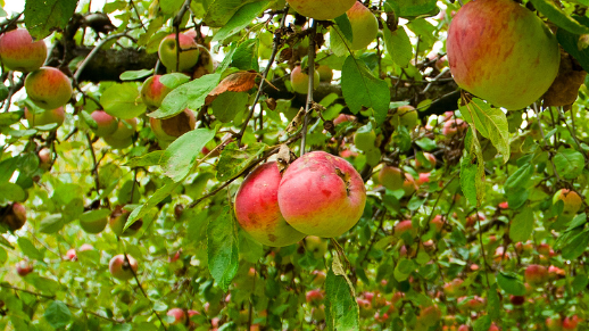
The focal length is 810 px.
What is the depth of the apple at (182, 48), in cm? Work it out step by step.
Opposite edges: (157, 50), (202, 50)
True size ≈ 9.6 cm
Size in the image = 202 − 157 = 45 px
Depth = focal length × true size / size in the image = 810 × 9.6 / 45 = 172.8 cm
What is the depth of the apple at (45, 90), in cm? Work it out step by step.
Opposite edges: (24, 87), (72, 87)
True size ≈ 11.2 cm
Size in the image = 72 − 24 = 48 px
Depth = focal length × true size / size in the image = 810 × 11.2 / 48 = 189.0 cm
